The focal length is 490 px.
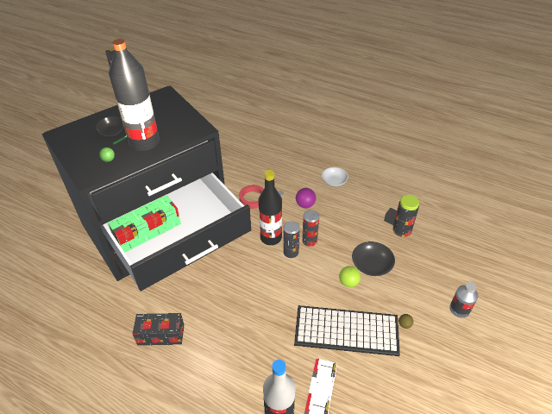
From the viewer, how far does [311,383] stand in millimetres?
1147

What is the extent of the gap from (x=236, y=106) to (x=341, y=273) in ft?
3.433

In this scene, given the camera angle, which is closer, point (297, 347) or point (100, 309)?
point (297, 347)

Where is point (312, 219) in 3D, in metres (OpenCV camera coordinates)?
(0.118, 0.040, 1.583)

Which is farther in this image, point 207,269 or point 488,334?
point 207,269

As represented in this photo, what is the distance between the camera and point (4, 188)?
1886mm

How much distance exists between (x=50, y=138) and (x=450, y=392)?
1.340 m

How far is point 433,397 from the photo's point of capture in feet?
4.327

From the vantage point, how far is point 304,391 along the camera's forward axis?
4.374 feet

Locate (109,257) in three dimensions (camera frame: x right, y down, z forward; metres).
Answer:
(-0.507, 0.154, 1.500)

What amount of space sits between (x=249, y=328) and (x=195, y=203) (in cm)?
44.1

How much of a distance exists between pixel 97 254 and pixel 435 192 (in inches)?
48.80

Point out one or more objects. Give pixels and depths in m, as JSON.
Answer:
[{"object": "bottle", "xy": [270, 211], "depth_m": 1.559}, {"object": "bowl", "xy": [373, 259], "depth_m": 1.633}, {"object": "can", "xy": [291, 239], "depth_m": 1.567}]

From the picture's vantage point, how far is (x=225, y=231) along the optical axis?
145.4 centimetres

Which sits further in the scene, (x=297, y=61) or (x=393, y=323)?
(x=297, y=61)

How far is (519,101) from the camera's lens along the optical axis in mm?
2252

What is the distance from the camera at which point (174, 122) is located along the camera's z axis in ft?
4.886

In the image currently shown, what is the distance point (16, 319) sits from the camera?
4.897ft
